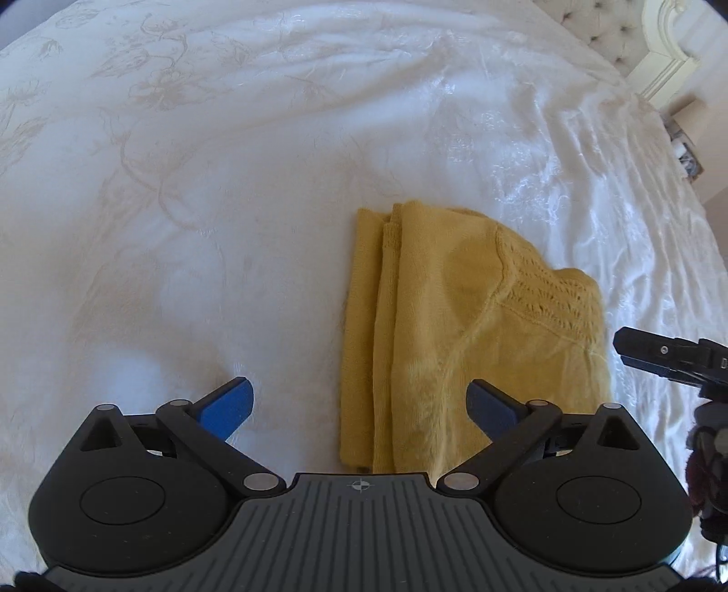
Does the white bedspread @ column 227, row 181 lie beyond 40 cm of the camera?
Nope
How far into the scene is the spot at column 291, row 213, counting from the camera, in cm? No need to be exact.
Roughly 20 cm.
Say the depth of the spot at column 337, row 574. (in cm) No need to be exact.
I'd estimate 4 cm.
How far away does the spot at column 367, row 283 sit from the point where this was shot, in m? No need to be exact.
Close to 0.20 m.
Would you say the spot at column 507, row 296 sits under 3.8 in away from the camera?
Nope
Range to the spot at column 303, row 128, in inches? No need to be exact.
I'd estimate 9 in.
